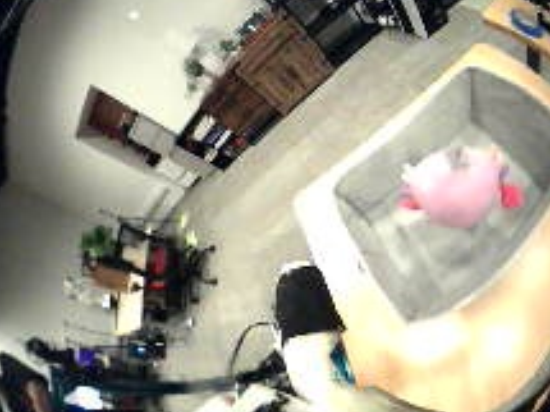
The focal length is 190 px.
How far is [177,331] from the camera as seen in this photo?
206.9 cm

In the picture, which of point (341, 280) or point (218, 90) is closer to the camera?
point (341, 280)

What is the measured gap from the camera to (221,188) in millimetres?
2606

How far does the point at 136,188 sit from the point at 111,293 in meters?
1.804

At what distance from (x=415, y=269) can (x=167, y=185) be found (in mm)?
3437

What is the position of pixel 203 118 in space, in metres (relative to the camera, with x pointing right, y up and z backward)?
(-0.858, 1.031, -2.075)

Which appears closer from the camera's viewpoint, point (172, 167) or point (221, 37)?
point (221, 37)

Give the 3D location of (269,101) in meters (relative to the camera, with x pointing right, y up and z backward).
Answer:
(-0.048, 1.184, -1.994)

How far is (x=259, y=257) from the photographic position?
66.01 inches

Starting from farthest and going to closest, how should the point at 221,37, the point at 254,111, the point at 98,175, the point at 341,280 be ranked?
the point at 98,175 > the point at 254,111 > the point at 221,37 > the point at 341,280

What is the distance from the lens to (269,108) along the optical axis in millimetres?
2168

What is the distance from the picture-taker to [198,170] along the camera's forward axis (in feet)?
9.313

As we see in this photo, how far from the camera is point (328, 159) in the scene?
60.51 inches

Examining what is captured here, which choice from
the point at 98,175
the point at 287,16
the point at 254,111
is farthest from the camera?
the point at 98,175

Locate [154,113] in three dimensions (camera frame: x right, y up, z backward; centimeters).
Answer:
(-148.8, 111.0, -195.5)

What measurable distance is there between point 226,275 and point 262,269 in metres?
0.488

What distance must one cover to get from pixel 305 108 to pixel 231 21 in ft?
4.180

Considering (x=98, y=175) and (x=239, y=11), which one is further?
(x=98, y=175)

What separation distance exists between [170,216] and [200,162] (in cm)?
153.0

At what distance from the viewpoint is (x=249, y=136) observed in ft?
7.885

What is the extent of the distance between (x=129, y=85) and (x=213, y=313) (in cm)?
269.4

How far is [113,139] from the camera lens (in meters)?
2.422

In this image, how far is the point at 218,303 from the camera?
1.803 meters
